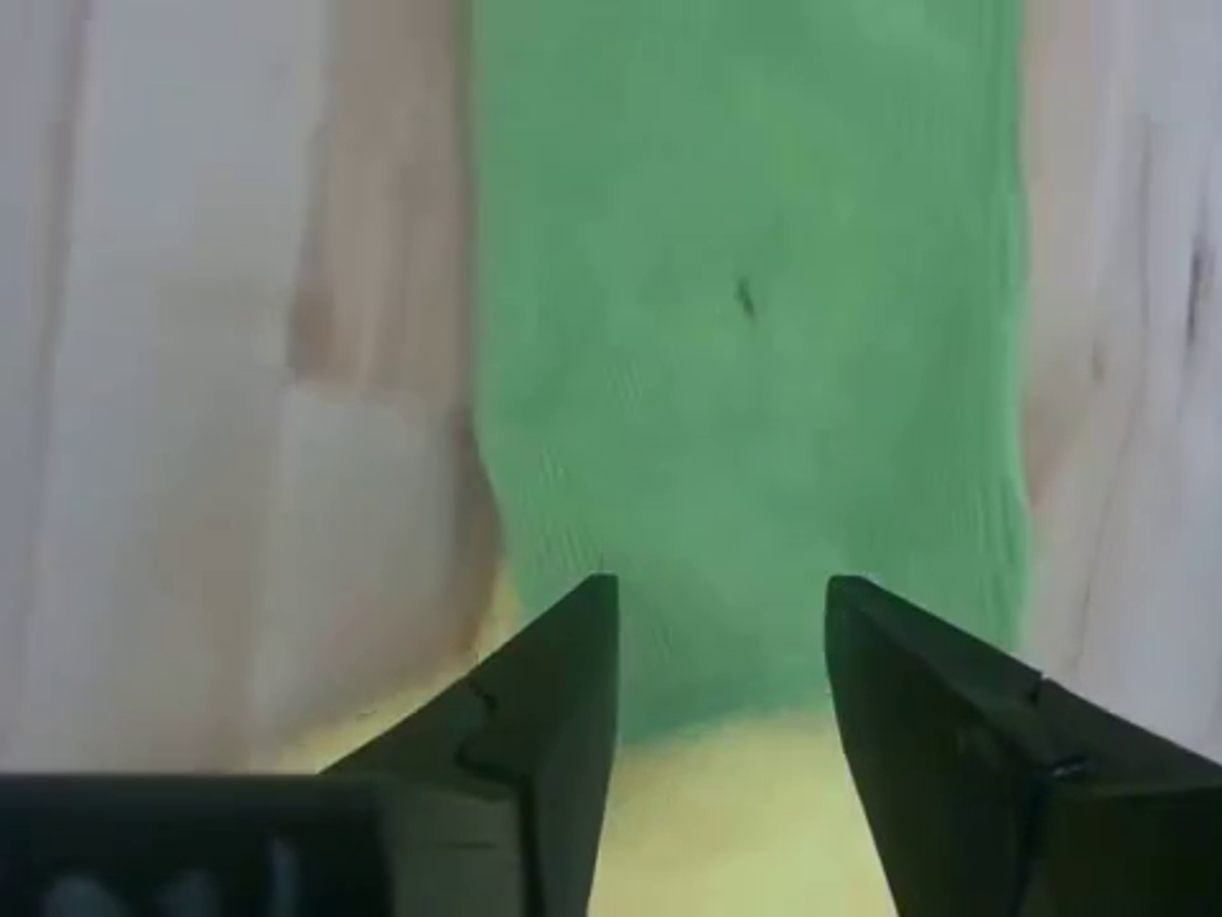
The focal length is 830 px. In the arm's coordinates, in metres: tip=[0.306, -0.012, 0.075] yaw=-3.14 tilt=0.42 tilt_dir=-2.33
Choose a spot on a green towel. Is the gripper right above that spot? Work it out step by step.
Green towel: at (752, 258)
Going straight down, the gripper lands at: (581, 518)
Error right in the image: about 0.045 m
Error up in the image: about 0.064 m
Image right, in the arm's axes = (cos(yaw), sin(yaw)) = (cos(-3.14), sin(-3.14)) = (-1.000, -0.002)
Image up, in the arm's axes = (-sin(yaw), cos(yaw)) = (0.002, -1.000)
Move = error right * image right + error up * image up = 0.045 * (-1.000, -0.002) + 0.064 * (0.002, -1.000) = (-0.045, -0.064) m
Target = tip + move = (0.306, -0.012) + (-0.045, -0.064) = (0.261, -0.076) m
Length of the move = sqrt((-0.045)^2 + (-0.064)^2) = 0.078 m
Lined up (within 0.02 m)? 0.078 >= 0.02, so no
